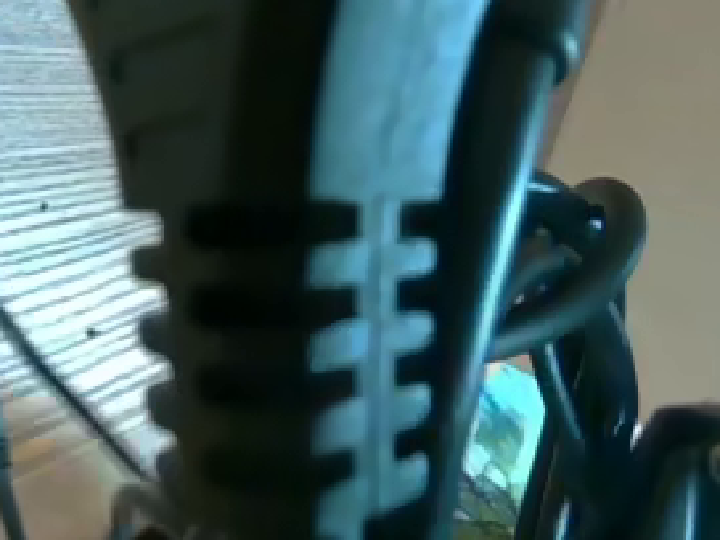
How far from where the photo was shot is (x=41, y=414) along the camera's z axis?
0.34 m

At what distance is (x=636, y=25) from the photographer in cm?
79.7

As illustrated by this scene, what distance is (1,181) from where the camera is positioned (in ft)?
0.90

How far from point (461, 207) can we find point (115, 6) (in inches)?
1.06

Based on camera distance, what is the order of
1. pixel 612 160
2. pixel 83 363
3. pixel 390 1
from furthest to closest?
pixel 612 160 → pixel 83 363 → pixel 390 1

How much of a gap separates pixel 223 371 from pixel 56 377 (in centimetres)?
31.0

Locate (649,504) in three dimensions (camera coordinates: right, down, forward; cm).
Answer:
(4.4, 3.5, 13.6)

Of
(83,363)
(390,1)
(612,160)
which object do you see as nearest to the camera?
(390,1)

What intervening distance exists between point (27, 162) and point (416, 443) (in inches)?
9.88

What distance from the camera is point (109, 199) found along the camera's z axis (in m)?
0.32

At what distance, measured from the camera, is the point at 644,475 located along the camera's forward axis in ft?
0.46

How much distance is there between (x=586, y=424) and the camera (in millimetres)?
144

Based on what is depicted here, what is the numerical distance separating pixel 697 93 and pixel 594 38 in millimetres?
107

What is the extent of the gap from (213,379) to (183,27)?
0.02 metres

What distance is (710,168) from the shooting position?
2.620 feet

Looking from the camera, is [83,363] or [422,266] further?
[83,363]

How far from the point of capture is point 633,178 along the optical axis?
0.83 metres

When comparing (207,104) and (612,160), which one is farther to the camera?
(612,160)

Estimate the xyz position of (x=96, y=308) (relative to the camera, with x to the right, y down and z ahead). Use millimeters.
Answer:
(-107, 15, 344)

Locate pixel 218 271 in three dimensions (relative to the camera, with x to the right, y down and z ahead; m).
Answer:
(-0.009, 0.000, 0.053)

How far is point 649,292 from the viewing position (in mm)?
853

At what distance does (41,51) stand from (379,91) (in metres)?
0.24

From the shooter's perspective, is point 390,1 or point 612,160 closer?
point 390,1
